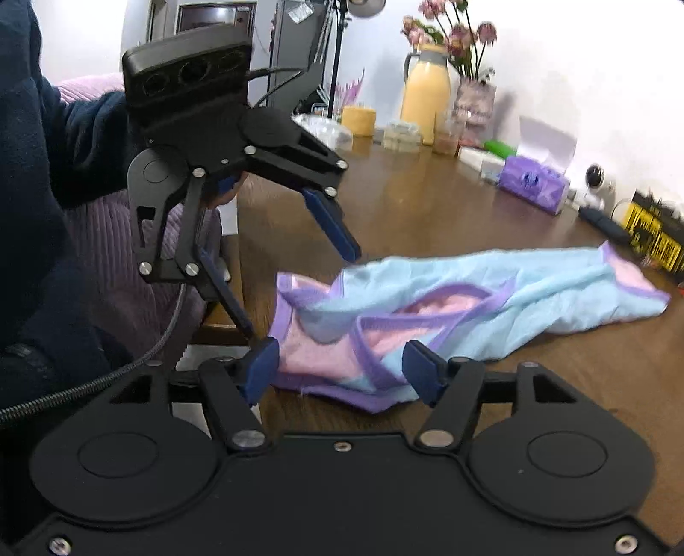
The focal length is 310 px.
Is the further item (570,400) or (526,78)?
(526,78)

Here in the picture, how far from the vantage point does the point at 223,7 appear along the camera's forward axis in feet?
10.19

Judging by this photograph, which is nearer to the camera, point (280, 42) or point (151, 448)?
point (151, 448)

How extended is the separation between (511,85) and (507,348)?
103.3 cm

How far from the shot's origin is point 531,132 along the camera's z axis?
1.726 ft

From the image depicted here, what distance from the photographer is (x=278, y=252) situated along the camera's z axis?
28.2 cm

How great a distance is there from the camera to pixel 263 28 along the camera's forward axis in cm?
310.1

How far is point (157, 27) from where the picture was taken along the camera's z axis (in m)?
2.91

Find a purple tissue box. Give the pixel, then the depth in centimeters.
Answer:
[534, 188], 53.0 centimeters

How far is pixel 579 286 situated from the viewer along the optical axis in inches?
10.60

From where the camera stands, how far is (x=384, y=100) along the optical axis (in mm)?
1820

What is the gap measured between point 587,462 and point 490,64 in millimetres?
1270

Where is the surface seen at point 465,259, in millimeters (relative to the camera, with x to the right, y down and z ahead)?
(113, -10, 283)

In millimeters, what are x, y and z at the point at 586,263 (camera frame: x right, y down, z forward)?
(309, -9, 324)

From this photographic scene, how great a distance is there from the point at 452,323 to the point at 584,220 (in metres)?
0.57

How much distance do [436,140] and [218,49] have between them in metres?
0.76

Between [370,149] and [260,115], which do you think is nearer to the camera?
[260,115]

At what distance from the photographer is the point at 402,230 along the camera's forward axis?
1.155ft
